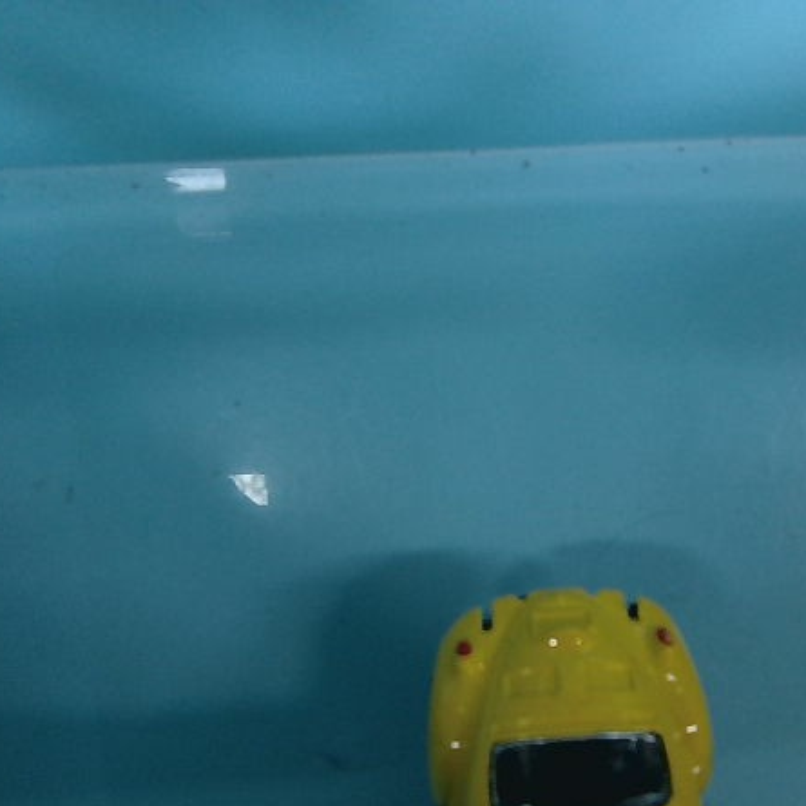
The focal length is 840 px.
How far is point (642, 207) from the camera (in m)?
0.177
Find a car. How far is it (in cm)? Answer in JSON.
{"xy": [571, 738], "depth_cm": 12.6}
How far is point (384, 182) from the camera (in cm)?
17.4
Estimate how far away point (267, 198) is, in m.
0.174
